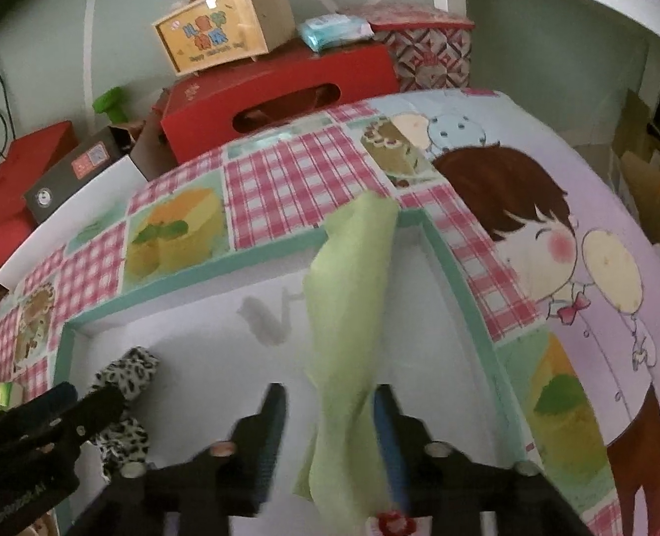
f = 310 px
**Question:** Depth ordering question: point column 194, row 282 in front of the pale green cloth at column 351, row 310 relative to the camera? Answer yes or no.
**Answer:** No

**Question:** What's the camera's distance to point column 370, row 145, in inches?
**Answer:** Approx. 10.4 inches

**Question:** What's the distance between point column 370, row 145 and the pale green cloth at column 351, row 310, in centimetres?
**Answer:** Approx. 18.1 centimetres

